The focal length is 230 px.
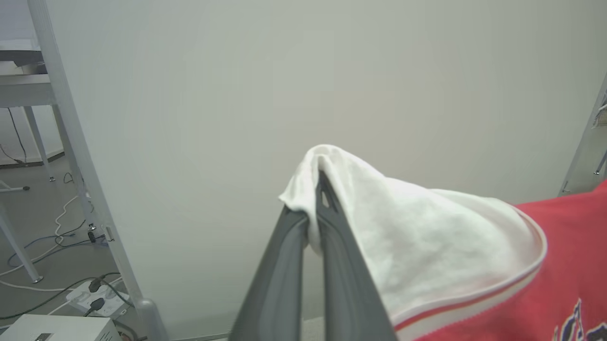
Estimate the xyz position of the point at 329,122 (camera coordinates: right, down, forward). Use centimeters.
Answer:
(5.2, -7.8, 44.9)

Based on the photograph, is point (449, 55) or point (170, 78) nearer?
point (170, 78)

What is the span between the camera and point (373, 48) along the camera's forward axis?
0.414 metres

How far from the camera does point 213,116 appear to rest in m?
0.411

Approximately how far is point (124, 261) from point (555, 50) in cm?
104.0

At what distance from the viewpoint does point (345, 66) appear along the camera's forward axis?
1.367 ft

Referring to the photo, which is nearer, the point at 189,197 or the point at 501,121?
the point at 189,197

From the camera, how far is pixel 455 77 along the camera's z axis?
0.459m

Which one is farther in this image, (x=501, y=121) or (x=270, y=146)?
(x=501, y=121)

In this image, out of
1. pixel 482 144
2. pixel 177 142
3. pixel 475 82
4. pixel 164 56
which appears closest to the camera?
pixel 164 56

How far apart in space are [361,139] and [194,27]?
350 mm

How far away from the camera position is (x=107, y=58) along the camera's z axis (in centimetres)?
35.4

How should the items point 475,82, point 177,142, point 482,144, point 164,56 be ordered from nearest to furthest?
1. point 164,56
2. point 177,142
3. point 475,82
4. point 482,144

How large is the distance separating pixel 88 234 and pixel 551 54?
1.843m

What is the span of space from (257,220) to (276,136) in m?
0.187

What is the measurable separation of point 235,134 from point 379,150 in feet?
0.954

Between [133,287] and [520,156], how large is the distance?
0.970 m

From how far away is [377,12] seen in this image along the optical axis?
1.291 feet

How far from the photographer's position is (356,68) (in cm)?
42.1

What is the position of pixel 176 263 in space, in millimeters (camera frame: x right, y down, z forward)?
(-276, 221, 501)

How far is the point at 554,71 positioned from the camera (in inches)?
19.29

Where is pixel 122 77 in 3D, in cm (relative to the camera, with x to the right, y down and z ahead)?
(-29.5, -13.9, 37.0)

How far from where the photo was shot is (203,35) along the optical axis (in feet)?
1.191
